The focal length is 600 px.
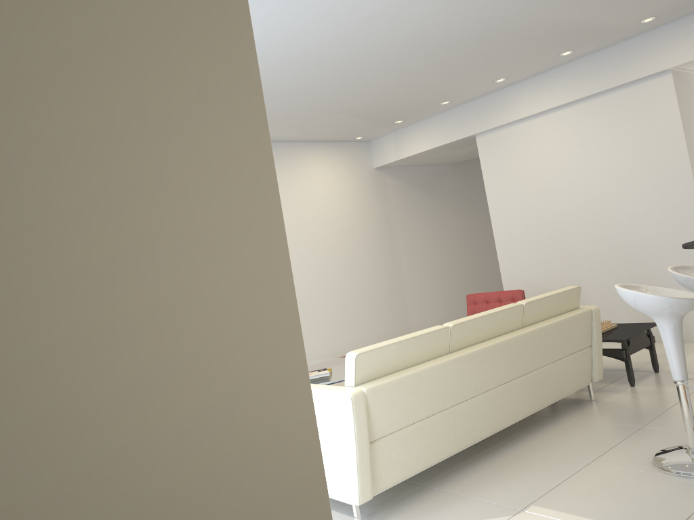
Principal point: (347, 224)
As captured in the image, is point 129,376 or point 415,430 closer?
point 129,376

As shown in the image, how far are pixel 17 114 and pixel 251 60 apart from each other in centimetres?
42

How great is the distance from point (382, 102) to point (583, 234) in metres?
2.79

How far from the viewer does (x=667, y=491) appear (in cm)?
302

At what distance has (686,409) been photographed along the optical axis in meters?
3.28

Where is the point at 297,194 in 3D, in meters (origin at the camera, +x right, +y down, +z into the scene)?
(-0.69, -0.42, 8.34)

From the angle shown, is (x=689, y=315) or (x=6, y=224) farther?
(x=689, y=315)

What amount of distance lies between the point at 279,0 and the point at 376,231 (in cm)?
550

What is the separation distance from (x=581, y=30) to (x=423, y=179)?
4565 millimetres

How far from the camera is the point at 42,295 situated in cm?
84

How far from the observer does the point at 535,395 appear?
13.7 feet

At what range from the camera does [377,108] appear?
740 cm

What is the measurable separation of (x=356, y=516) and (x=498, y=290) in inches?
321

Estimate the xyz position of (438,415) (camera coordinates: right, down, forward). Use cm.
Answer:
(53, 111, 350)

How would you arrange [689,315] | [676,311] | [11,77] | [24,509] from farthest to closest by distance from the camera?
[689,315]
[676,311]
[11,77]
[24,509]

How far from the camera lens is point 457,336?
372 cm

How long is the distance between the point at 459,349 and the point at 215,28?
10.0 feet

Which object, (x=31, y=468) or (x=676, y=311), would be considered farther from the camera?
(x=676, y=311)

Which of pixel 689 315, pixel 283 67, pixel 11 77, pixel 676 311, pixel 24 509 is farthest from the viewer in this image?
pixel 689 315

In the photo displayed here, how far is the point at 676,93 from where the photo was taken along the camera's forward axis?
6.02 m

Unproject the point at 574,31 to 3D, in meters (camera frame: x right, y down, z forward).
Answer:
(2.16, -1.83, 5.69)

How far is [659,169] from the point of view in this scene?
6207 mm

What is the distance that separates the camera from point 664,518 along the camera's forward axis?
108 inches
